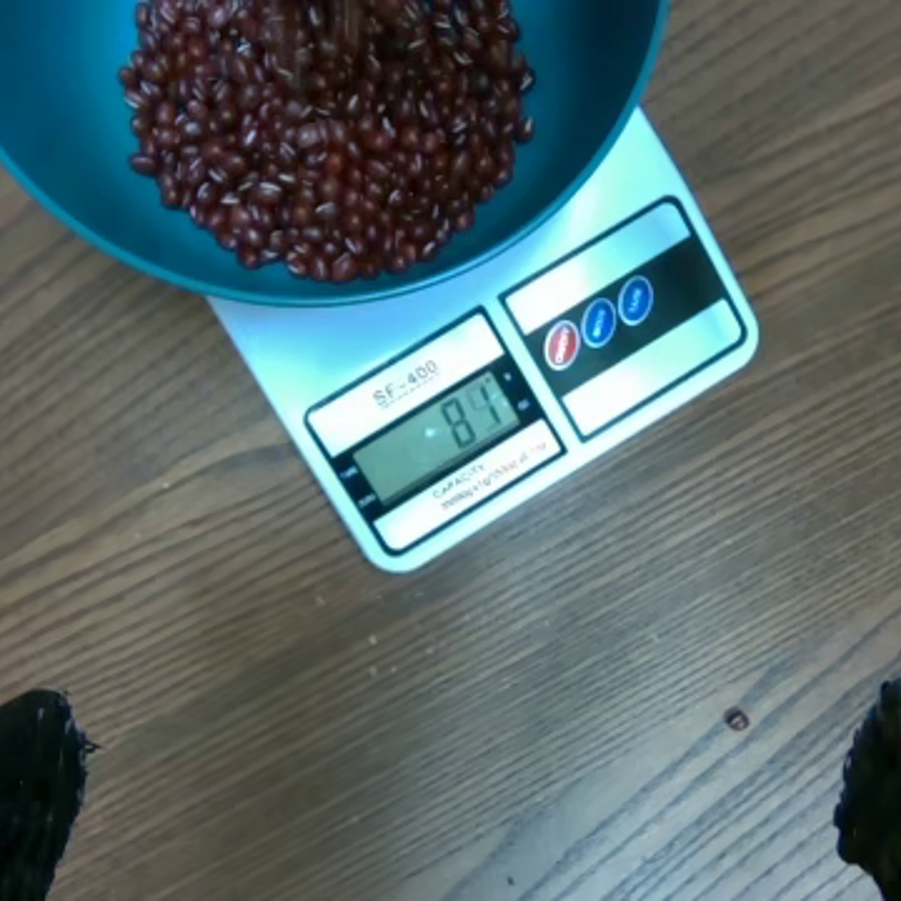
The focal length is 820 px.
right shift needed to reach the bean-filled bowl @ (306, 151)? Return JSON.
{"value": false}
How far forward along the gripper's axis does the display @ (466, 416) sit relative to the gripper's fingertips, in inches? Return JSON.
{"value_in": 6.8}
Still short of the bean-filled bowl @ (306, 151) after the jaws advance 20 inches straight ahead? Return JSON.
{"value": false}
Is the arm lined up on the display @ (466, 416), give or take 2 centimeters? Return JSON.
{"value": false}
